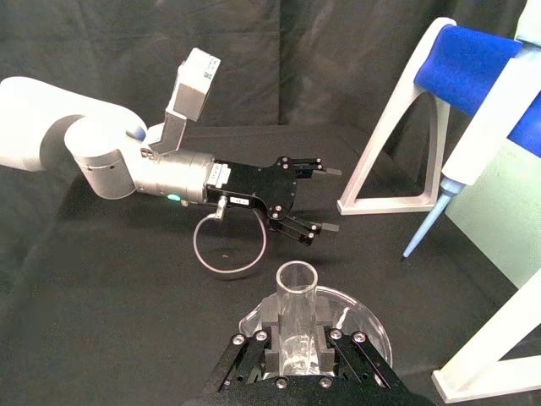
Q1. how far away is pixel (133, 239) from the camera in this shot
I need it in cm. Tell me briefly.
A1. Estimated at 45.8 cm.

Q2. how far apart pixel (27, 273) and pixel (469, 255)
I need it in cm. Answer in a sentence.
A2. My estimate is 58.2 cm.

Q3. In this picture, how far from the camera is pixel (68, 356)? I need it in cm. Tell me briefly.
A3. Depth: 32.2 cm.

